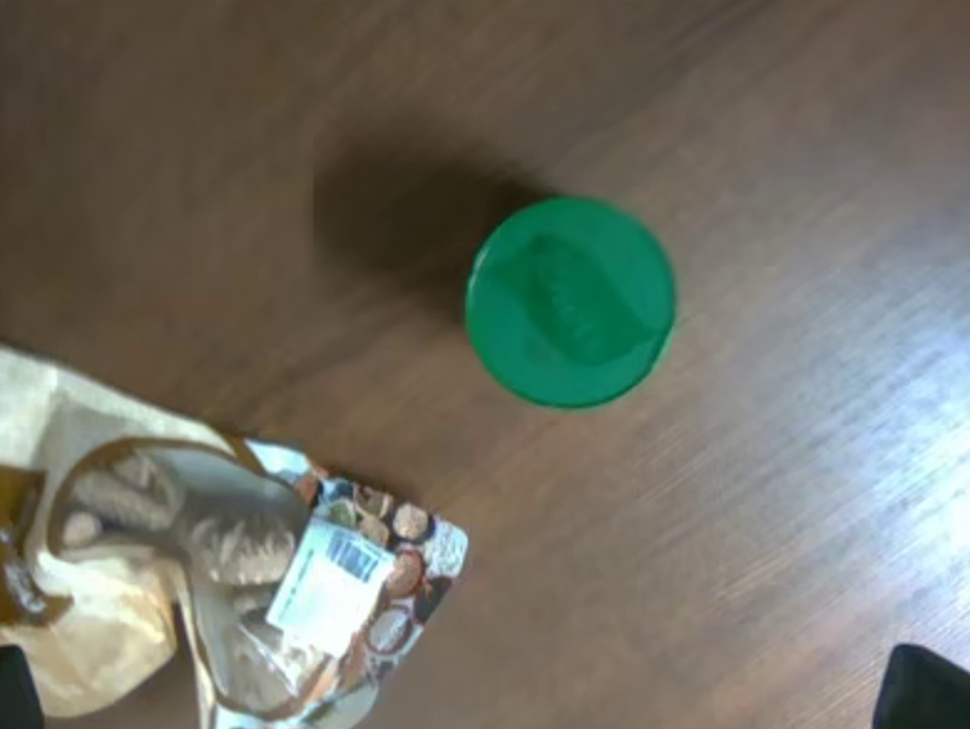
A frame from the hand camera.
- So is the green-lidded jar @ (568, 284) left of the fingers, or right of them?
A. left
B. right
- B.
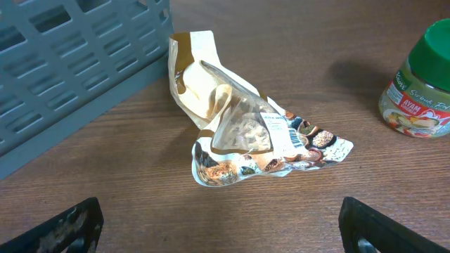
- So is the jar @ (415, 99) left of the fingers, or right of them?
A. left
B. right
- B.
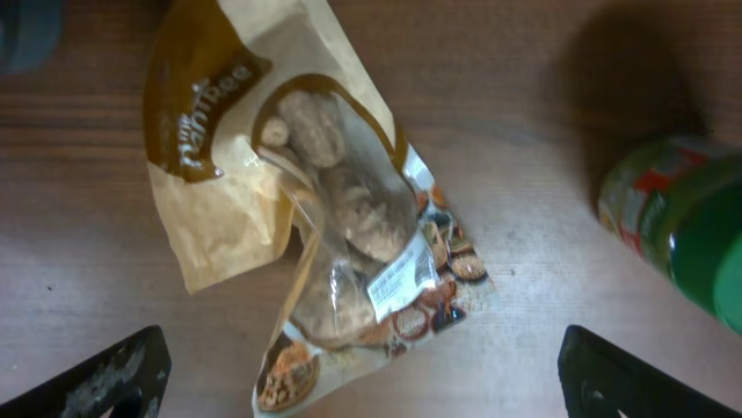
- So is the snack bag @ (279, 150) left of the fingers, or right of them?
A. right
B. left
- B.
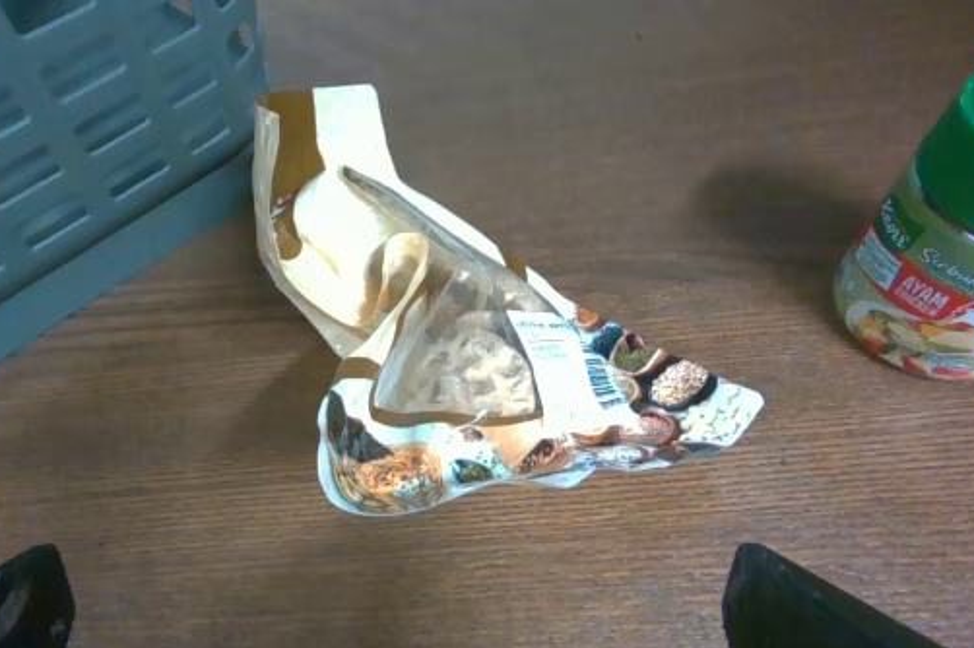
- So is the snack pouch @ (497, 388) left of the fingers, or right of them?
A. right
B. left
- A.
